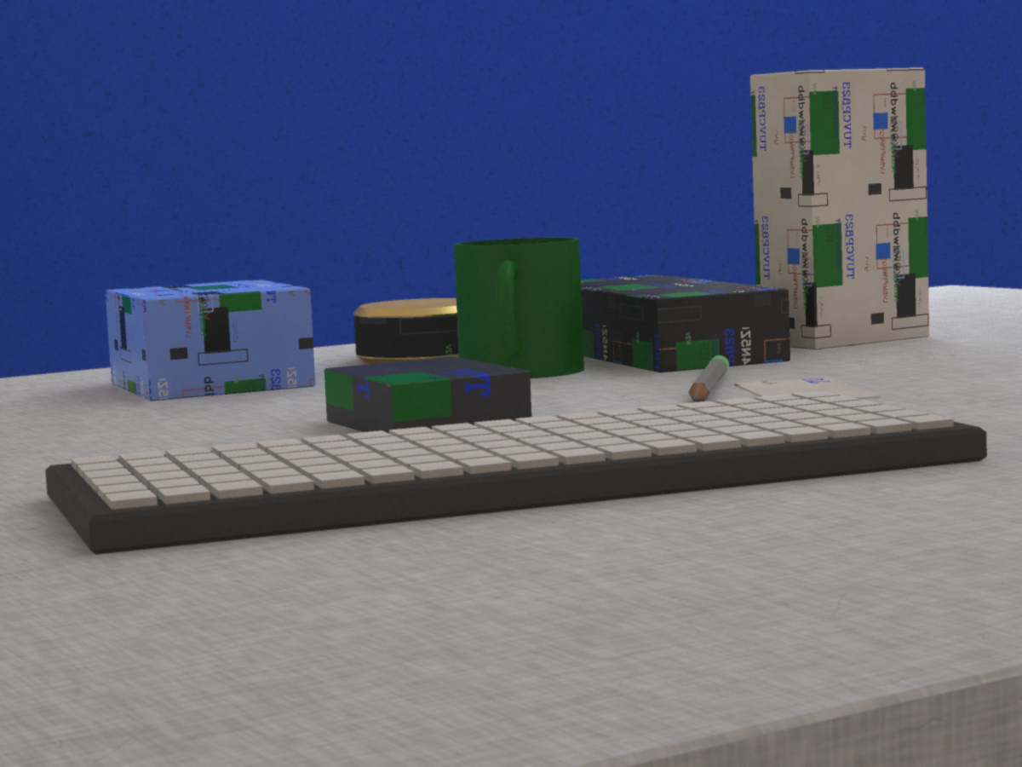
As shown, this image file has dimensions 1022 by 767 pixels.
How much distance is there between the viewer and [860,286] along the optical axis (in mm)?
1267

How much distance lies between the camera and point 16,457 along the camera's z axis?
946 millimetres

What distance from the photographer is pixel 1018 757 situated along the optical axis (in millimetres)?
514

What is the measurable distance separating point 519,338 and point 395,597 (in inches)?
21.75

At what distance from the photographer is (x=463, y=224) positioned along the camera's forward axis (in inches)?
188.34

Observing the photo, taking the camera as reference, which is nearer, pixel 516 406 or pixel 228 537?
pixel 228 537

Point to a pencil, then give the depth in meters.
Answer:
(709, 378), 1.054 meters

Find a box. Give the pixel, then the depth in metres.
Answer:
[683,322], 1.169 metres

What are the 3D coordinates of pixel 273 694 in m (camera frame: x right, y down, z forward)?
(-0.060, 0.079, 0.517)

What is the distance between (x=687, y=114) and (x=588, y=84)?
0.251m

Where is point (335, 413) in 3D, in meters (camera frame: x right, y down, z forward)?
(-0.087, 0.015, 1.009)

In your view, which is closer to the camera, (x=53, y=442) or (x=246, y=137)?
(x=53, y=442)

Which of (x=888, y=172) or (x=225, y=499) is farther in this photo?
(x=888, y=172)

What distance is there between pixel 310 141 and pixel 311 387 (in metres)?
3.602

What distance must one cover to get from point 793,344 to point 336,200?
11.602ft

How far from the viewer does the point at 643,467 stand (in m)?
0.770

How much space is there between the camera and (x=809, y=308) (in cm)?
125.3

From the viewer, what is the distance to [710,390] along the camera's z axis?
104.4 centimetres

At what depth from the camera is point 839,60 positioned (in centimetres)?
487.0
